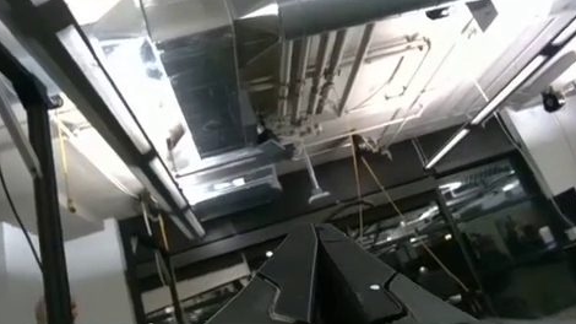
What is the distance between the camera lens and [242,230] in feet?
16.589

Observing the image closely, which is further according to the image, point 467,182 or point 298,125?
point 467,182

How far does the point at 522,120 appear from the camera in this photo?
15.270 feet

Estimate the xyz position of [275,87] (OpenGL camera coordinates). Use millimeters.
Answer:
(-110, 629, -3420)

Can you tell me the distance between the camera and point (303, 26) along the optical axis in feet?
7.198

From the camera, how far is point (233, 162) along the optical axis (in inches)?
155.79

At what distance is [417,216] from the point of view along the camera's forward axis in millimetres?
4927

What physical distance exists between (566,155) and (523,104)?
72.4 cm

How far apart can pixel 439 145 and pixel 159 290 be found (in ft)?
12.227

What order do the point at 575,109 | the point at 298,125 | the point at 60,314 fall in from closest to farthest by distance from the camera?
1. the point at 60,314
2. the point at 298,125
3. the point at 575,109

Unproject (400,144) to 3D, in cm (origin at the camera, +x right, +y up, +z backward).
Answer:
(145.8, 22.9, -521.4)

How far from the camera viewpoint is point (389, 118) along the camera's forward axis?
4.608 m

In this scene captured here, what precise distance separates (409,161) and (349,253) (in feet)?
17.295

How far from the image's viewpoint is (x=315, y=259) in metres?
0.083

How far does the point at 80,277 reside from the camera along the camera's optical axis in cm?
290.2

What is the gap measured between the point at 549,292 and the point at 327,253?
17.929ft

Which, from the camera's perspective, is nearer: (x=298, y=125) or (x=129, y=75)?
(x=129, y=75)

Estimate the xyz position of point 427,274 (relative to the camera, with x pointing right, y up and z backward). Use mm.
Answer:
(1667, -1344, -4737)

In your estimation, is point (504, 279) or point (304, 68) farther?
point (504, 279)

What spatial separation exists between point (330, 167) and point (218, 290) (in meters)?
2.112

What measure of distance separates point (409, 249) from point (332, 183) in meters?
1.245

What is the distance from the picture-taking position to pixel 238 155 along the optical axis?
12.549ft

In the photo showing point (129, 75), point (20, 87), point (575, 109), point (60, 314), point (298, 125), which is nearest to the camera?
point (60, 314)
